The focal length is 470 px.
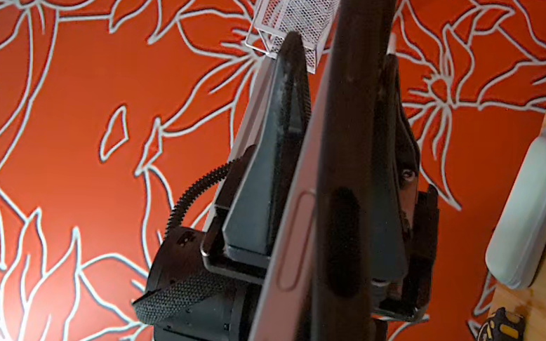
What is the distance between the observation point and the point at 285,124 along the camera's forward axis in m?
0.208

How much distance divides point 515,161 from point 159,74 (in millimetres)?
594

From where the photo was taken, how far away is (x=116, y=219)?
796 millimetres

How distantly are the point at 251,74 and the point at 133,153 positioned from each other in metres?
0.220

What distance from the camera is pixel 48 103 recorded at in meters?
0.817

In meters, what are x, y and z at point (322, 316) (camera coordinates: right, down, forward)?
(0.008, 0.020, 0.071)

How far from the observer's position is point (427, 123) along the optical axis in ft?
2.433

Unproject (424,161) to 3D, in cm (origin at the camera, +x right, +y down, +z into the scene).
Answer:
(24.8, -1.6, 74.0)

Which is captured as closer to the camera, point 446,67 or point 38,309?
point 446,67

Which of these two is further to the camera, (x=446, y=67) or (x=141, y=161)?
(x=141, y=161)

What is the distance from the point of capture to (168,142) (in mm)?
791

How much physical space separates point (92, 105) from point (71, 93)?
40 mm

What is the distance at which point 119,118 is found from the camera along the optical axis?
80.2 centimetres

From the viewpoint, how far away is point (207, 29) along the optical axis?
0.791m

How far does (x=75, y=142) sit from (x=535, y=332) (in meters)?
0.708

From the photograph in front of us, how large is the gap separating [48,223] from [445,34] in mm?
696

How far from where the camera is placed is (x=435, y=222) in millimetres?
223

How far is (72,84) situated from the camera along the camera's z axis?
0.814 metres

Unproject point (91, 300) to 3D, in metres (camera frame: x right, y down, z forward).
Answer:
(-0.269, 0.181, 0.797)

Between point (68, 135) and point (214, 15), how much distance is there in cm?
29.1
